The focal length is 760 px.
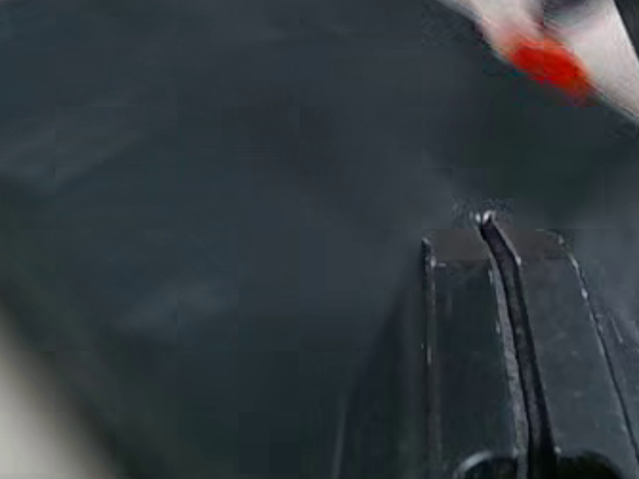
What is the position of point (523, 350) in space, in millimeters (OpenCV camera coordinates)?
(18, 10, 66)

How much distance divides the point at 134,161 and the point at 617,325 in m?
0.112

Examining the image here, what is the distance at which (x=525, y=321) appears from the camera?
0.068m

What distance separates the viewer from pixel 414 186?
15.1cm

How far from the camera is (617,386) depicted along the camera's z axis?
0.203 feet

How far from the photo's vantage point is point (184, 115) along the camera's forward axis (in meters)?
0.166

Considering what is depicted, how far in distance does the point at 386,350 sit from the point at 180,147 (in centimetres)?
10.1

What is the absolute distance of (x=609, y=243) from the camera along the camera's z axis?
0.140 meters

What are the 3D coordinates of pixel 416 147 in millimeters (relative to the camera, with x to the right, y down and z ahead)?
(21, -20, 159)

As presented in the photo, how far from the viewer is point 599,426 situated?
0.193 ft

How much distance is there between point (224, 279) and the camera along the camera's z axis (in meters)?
0.133

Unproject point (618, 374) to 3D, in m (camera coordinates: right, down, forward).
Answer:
(0.026, 0.012, 0.063)

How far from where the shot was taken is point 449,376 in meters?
0.063

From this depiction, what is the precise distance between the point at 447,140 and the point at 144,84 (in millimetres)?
69

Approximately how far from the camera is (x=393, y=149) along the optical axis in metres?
0.159
